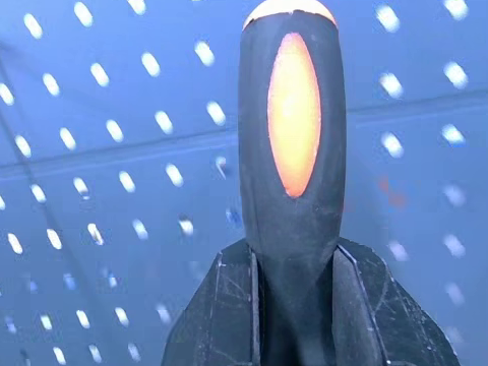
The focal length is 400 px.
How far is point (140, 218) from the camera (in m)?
0.19
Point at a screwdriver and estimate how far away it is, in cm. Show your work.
Location: (290, 179)
Opposite edges: (244, 222), (341, 222)
Span in the image = 341 - 244 = 97 px
Actual span ~ 2.0 cm
Depth = focal length * actual span / span in the image = 400 * 2.0 / 97 = 8.2 cm
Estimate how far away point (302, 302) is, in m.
0.08
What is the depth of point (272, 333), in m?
0.09
